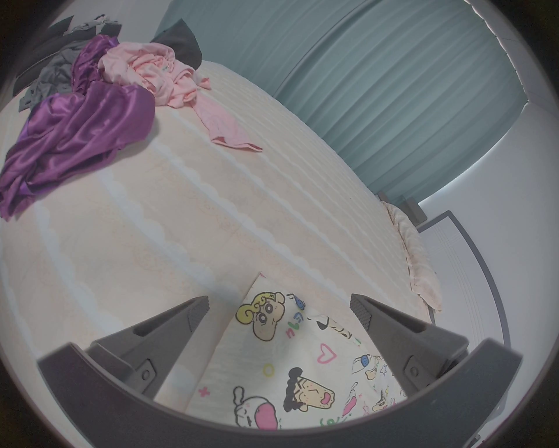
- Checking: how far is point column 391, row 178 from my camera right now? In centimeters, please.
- About 112.5cm.
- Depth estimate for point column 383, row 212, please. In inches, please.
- The camera is 32.8in from point column 383, row 212.
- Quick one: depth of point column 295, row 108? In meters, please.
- It's about 0.973m away.
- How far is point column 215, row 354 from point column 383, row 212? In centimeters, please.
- Straight line: 104.4cm.
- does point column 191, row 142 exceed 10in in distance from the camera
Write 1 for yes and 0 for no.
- 0
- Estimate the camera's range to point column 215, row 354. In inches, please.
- About 3.3in from the camera.
